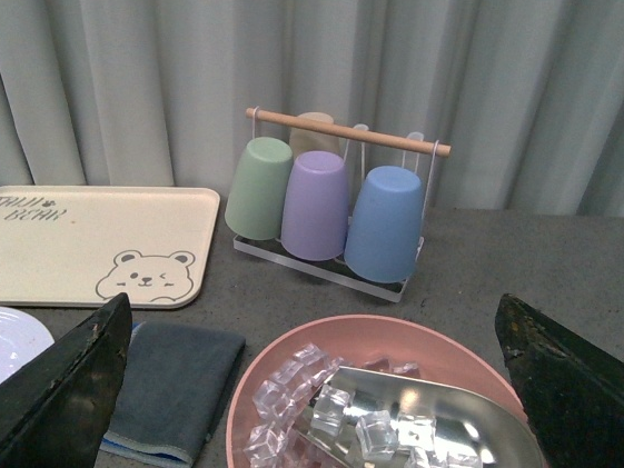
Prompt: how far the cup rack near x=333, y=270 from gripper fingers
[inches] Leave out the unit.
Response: 17.7

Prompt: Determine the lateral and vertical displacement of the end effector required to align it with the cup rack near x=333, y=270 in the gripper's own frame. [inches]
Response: right: 2.7, down: 10.6

